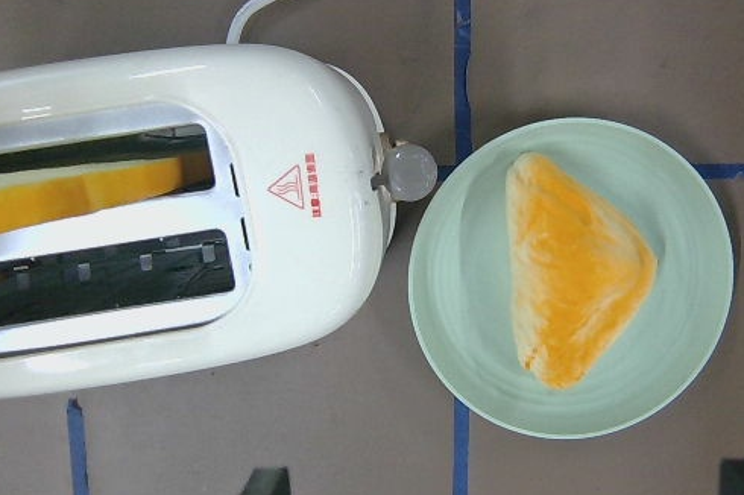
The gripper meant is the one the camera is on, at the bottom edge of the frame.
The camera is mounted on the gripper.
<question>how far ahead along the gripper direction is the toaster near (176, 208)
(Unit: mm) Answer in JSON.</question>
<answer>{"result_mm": 123}</answer>
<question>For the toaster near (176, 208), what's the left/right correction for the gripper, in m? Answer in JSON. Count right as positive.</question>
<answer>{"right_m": -0.119}</answer>
